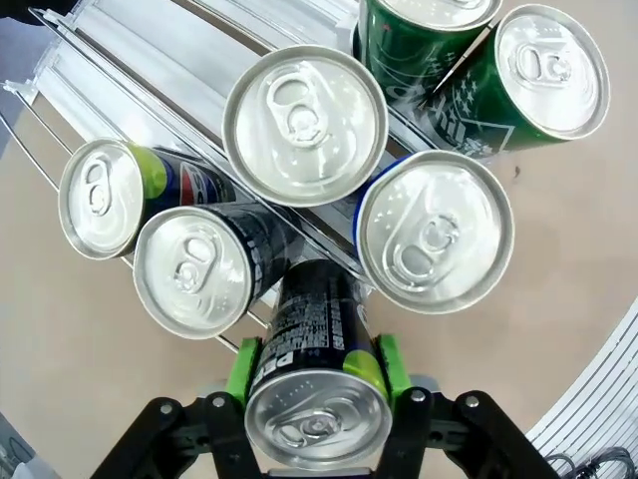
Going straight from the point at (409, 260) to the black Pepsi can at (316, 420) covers 0.059 meters.
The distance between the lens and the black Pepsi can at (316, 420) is 0.105 meters.
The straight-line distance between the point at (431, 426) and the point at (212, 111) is 0.238 meters.
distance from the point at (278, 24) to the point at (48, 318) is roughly 0.348 meters
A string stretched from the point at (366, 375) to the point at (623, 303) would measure 0.303 meters.
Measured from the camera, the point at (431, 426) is 0.097 meters away.
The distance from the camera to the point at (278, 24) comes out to 0.229 meters.
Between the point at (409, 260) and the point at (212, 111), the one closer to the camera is the point at (409, 260).
